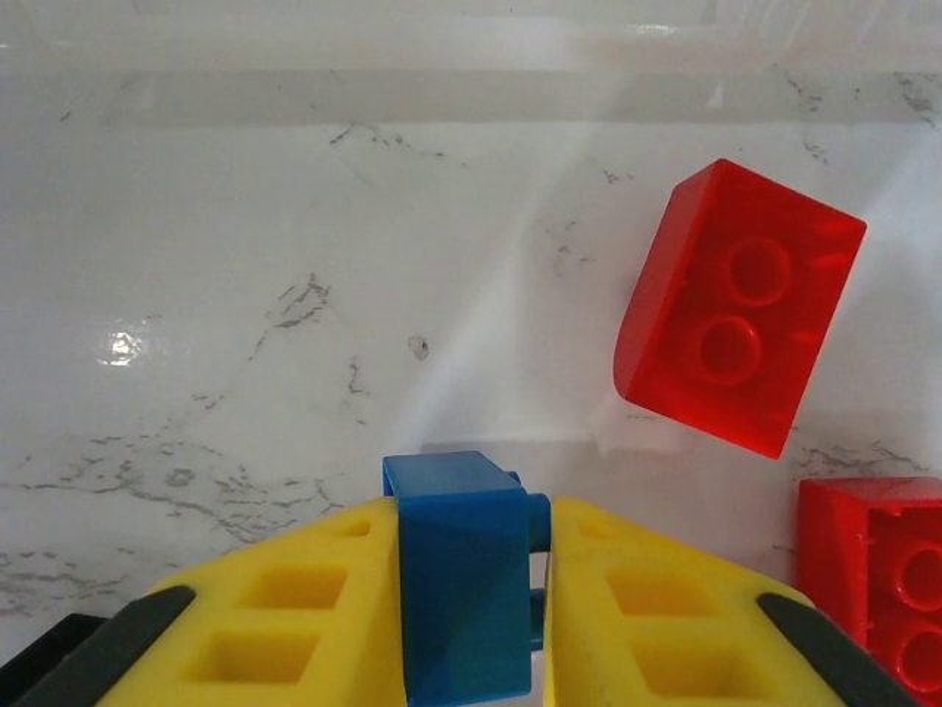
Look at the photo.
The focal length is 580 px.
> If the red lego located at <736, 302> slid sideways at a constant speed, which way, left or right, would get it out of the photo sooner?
right
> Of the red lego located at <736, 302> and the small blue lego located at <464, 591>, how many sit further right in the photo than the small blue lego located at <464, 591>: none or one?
one
